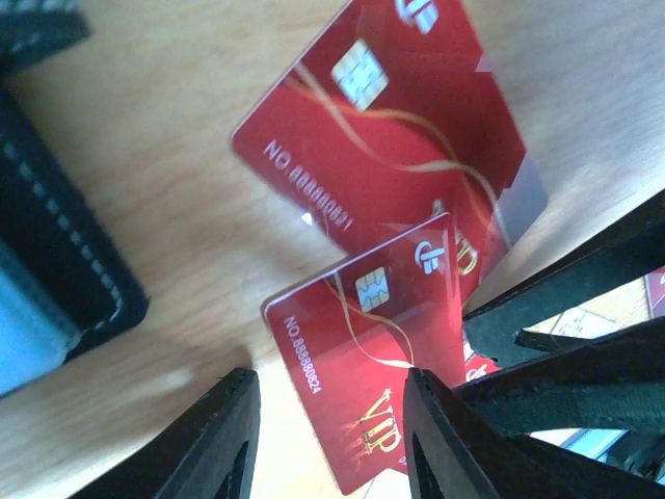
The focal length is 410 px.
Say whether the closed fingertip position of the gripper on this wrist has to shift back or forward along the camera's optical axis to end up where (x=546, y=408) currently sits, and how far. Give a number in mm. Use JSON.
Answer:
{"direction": "back", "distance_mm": 21}

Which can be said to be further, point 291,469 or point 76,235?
point 291,469

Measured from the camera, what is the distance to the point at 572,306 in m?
0.108

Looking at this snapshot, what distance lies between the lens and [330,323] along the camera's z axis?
3.93 inches

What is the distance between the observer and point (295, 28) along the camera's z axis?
0.069m

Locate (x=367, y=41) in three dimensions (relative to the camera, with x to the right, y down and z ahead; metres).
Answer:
(0.007, -0.038, 0.076)

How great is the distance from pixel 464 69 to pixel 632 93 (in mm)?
70

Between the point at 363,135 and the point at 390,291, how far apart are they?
1.63 inches

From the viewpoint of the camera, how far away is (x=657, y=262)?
0.094 metres

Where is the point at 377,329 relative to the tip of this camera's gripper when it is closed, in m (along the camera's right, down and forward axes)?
(0.012, -0.012, 0.013)

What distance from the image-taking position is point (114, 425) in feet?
0.275

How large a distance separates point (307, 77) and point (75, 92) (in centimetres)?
3.7

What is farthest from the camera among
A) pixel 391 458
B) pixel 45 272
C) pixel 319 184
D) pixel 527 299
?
pixel 391 458

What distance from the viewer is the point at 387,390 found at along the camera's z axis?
0.396 feet

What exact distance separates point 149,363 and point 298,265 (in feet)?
0.119

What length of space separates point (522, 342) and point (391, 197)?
0.065 m

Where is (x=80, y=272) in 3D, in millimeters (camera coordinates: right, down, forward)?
(-39, 4, 64)

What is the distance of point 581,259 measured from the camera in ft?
0.334

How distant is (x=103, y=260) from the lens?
0.218ft

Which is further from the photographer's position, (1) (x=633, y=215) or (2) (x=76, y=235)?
(1) (x=633, y=215)

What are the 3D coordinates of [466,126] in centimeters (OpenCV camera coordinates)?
(3.2, -2.8, 9.5)

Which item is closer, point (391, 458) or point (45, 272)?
point (45, 272)

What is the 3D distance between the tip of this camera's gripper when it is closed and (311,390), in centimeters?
1.3

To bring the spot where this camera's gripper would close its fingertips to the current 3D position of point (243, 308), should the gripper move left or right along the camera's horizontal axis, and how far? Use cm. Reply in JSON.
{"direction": "left", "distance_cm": 1.9}

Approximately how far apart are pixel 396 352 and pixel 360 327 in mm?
18

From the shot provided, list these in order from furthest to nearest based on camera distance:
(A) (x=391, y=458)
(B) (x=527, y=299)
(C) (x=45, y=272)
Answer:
(A) (x=391, y=458) → (B) (x=527, y=299) → (C) (x=45, y=272)

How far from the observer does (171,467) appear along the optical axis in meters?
0.055
